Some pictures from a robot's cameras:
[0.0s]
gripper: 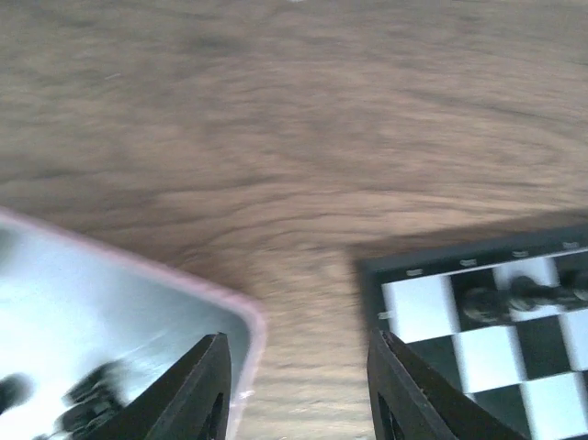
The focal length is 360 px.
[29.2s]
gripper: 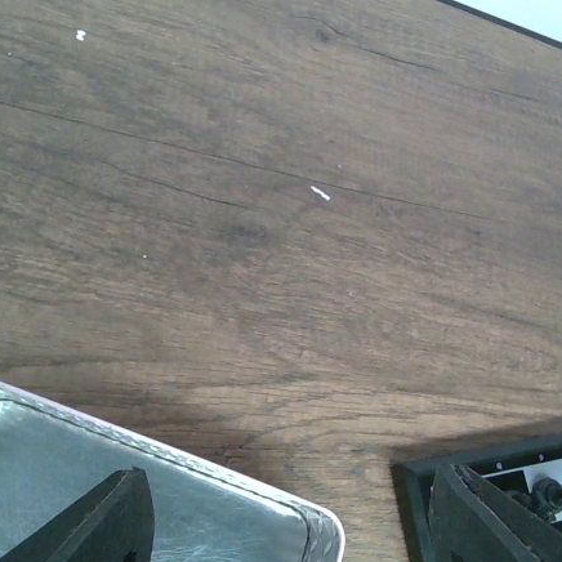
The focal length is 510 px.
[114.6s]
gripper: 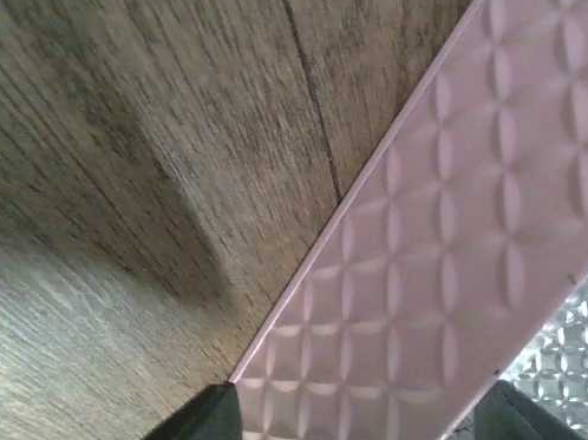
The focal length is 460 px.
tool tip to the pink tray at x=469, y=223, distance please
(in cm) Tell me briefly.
About 4.4 centimeters from the pink tray at x=469, y=223.
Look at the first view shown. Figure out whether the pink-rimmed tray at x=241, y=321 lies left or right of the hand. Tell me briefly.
Left!
